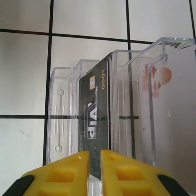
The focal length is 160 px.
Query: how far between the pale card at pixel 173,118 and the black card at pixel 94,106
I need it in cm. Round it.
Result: They're about 6 cm apart.
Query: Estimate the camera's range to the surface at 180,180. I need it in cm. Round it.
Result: 10 cm or so.
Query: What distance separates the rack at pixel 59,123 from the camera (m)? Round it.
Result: Maybe 0.18 m.
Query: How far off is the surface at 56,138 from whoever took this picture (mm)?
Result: About 172 mm.
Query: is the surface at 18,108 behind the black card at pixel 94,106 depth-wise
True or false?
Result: True.
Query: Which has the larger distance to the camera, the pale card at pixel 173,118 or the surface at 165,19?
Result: That would be the surface at 165,19.
